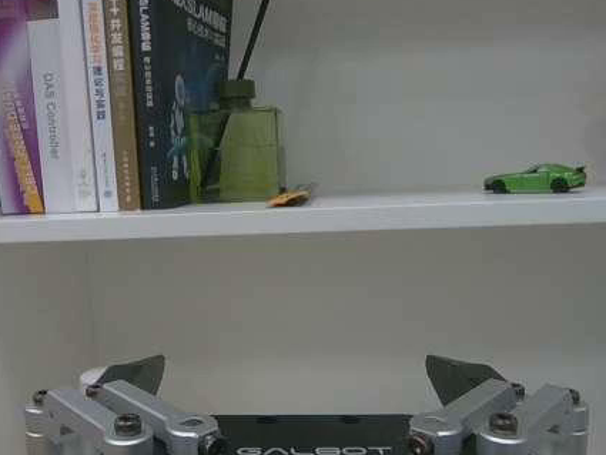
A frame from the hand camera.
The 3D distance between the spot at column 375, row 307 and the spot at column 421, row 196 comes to 19.2 centimeters.
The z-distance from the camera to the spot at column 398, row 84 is 64.4 centimeters.
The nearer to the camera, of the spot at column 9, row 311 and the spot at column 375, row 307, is the spot at column 9, row 311.
